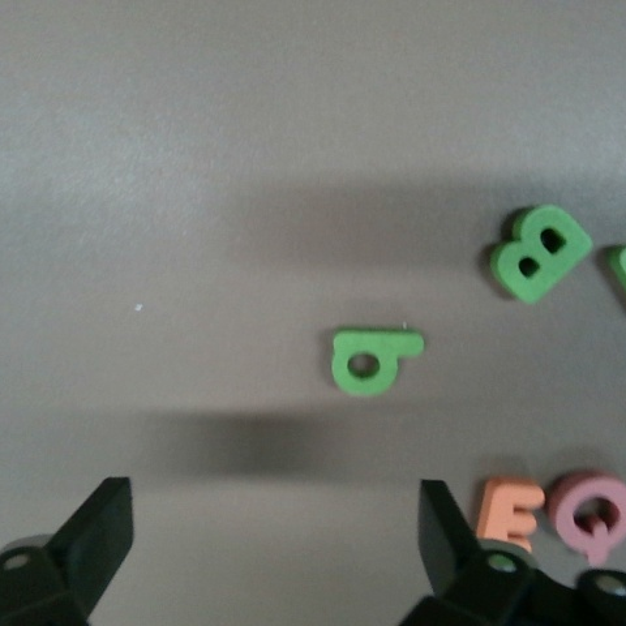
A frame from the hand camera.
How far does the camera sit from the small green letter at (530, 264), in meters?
around 0.181 m

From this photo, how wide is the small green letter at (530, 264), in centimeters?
around 3.2 cm

